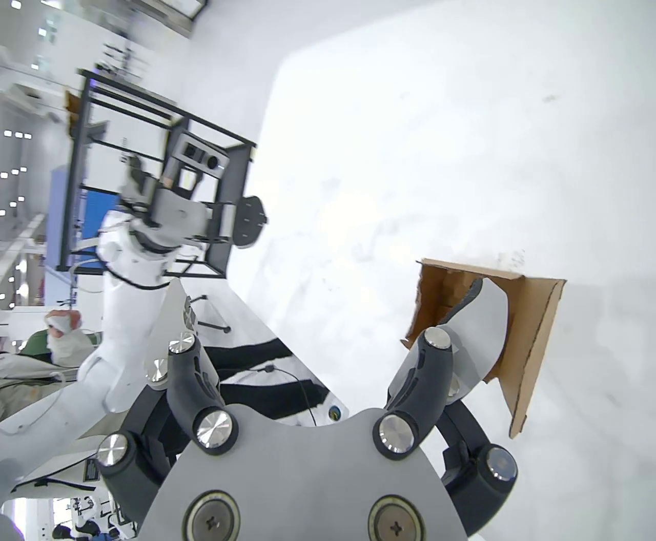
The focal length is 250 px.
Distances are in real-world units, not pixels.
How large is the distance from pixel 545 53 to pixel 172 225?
1.429ft

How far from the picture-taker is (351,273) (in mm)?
394

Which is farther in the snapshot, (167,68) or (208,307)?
(167,68)

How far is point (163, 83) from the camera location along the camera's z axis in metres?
3.67

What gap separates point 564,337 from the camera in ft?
0.67

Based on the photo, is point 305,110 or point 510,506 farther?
point 305,110

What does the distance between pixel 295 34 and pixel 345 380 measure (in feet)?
7.51

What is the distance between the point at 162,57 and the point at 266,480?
5.35m

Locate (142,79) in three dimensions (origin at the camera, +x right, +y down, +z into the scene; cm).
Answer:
(-255.1, -288.2, 362.9)

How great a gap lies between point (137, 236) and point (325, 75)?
1.467 feet

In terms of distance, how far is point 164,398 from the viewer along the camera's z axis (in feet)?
0.27

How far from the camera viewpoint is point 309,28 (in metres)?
1.61

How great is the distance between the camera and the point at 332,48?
0.46 m

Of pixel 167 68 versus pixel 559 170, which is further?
pixel 167 68

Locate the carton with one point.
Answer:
(535,328)

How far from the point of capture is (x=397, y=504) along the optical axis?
0.05 meters

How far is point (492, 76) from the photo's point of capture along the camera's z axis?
259mm

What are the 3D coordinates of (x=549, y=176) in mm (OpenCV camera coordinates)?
(235, -89, 220)
